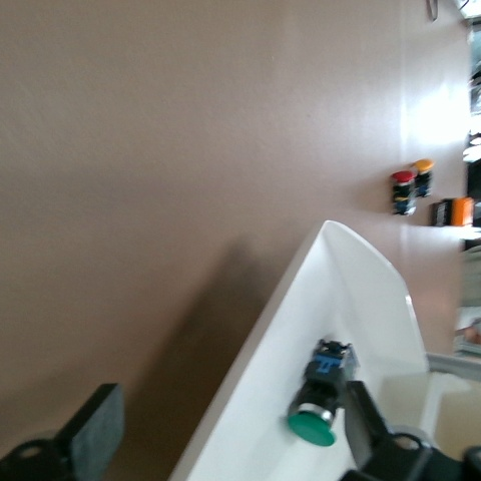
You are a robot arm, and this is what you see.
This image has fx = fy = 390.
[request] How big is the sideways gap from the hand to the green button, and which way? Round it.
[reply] About 5 centimetres right.
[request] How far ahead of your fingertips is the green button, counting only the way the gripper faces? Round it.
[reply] Roughly 13 centimetres ahead of the tips.
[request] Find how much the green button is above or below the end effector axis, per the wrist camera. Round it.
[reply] 9 centimetres down relative to the gripper axis.
